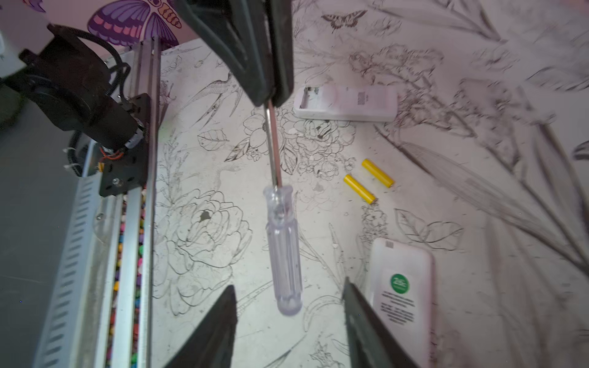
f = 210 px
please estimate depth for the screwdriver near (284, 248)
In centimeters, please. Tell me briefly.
In camera coordinates, the screwdriver near (284, 248) has a depth of 10.8 centimeters.
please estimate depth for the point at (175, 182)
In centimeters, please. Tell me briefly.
In camera coordinates, the point at (175, 182) has a depth of 30.9 centimeters.
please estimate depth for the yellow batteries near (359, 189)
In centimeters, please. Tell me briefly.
In camera coordinates, the yellow batteries near (359, 189) has a depth of 24.6 centimeters.
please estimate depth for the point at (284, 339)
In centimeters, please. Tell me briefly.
In camera coordinates, the point at (284, 339) has a depth of 20.1 centimeters.
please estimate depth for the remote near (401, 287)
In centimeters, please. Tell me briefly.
In camera coordinates, the remote near (401, 287) has a depth of 18.9 centimeters.
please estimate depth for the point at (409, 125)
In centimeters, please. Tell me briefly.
In camera coordinates, the point at (409, 125) has a depth of 28.4 centimeters.
